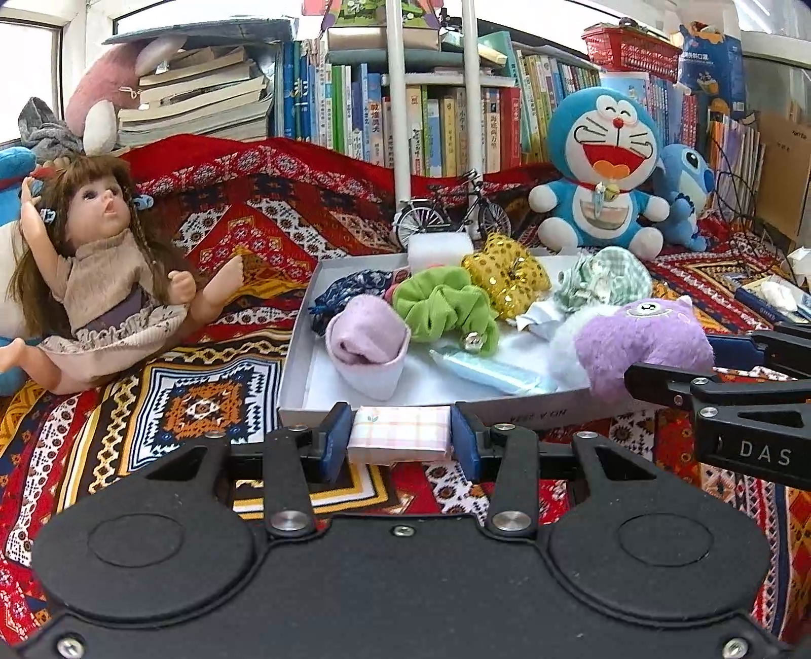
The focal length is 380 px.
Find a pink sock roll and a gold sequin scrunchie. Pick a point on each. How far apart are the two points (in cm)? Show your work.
Pink sock roll: at (367, 344), depth ~ 23.1 cm
Gold sequin scrunchie: at (506, 277), depth ~ 32.0 cm
Offset across the image ~ 12.3 cm
Depth offset = 32.0 - 23.1 = 8.9 cm
Distance = sqrt(offset across the image**2 + depth offset**2) = sqrt(12.3**2 + 8.9**2) = 15.2 cm
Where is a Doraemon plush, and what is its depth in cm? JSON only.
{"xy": [603, 178], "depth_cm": 42.9}
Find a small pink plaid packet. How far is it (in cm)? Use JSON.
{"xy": [400, 434], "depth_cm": 13.6}
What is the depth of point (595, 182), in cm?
43.8
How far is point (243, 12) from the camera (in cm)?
46.2
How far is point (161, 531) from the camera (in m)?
0.048
